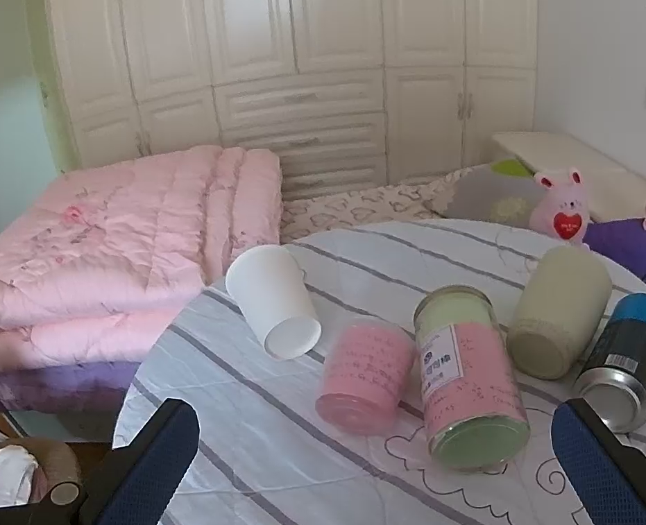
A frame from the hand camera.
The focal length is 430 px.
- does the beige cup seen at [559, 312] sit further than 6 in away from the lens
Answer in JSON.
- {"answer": true}
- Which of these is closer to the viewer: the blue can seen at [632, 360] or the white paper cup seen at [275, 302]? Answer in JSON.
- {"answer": "blue can"}
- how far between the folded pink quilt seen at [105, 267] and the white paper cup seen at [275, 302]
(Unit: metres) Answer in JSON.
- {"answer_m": 0.655}
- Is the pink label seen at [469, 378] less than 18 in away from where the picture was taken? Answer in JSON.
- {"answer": true}
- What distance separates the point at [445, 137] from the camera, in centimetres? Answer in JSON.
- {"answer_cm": 198.9}
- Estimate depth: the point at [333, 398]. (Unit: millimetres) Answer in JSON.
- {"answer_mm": 267}
